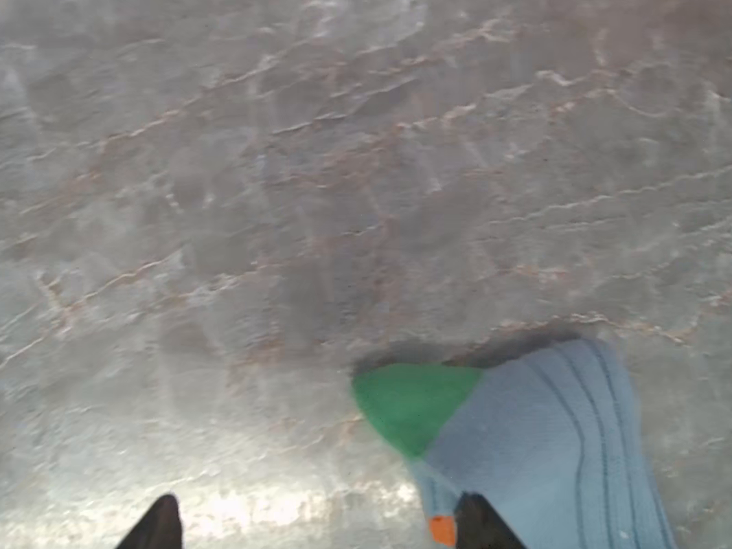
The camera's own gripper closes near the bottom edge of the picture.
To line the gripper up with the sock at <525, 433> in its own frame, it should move 0.067 meters right and 0.025 meters down.
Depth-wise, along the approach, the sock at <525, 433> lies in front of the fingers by 0.049 meters.
